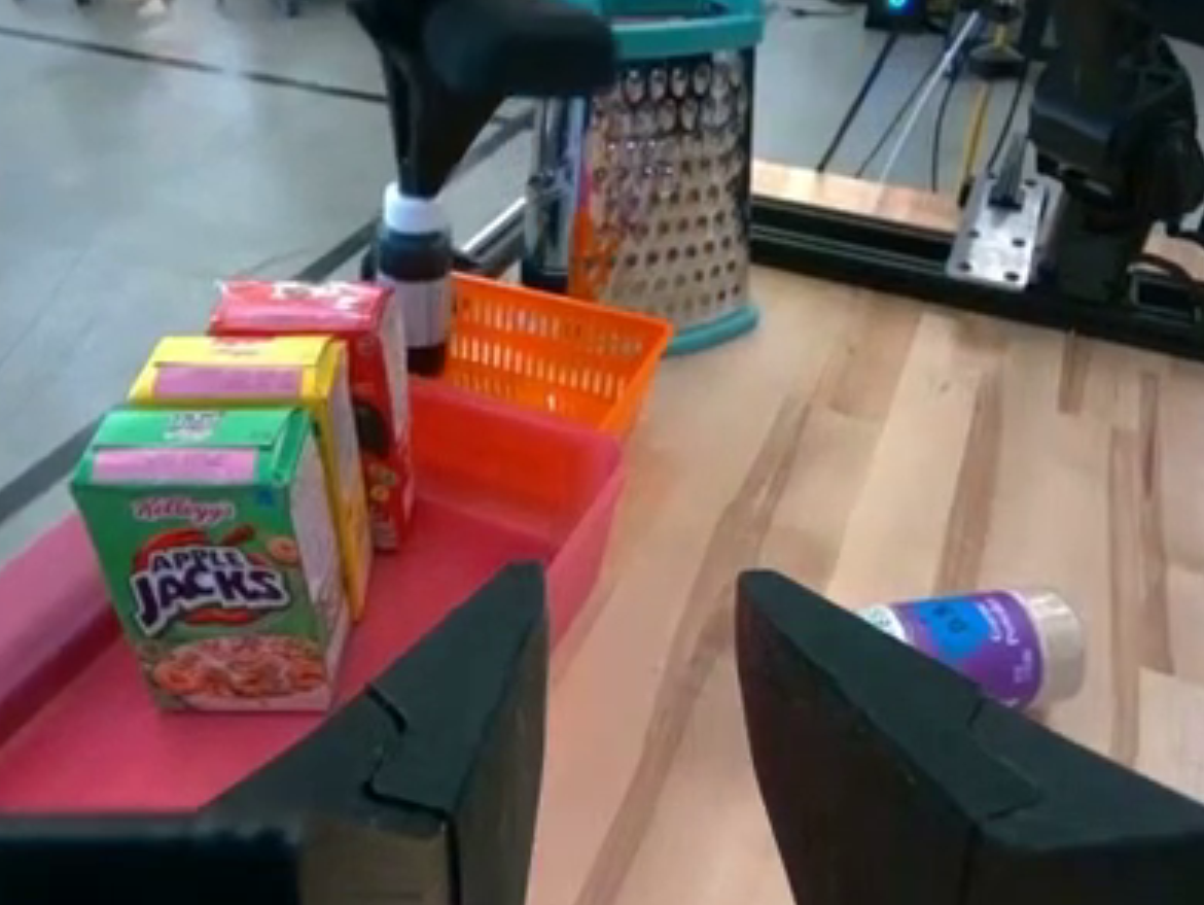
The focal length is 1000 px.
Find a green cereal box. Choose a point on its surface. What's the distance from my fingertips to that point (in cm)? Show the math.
Where the fingertips would meet: at (644, 608), depth ≈ 11.0 cm
Green cereal box: at (205, 501), depth ≈ 33.0 cm
Forward = object depth - fingertip depth = 33.0 - 11.0 = 22.0 cm
Right of the fingertips ≈ -12.5 cm
Down from the fingertips ≈ 0.3 cm
Straight-line distance = √(forward² + right² + down²) = √(22.0² + (-12.5)² + 0.3²) = 25.3 cm
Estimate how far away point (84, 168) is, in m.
2.884
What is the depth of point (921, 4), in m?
3.724
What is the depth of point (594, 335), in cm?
54.7
